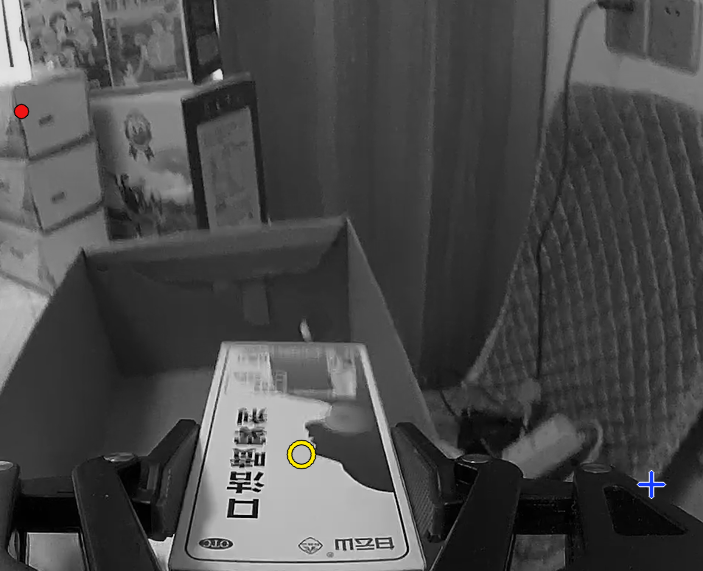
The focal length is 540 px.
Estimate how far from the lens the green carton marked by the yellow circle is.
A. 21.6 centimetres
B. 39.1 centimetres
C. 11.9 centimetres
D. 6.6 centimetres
C
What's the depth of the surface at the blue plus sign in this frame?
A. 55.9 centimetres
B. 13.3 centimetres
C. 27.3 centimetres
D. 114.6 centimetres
A
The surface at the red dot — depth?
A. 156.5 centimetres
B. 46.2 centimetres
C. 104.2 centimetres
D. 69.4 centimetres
B
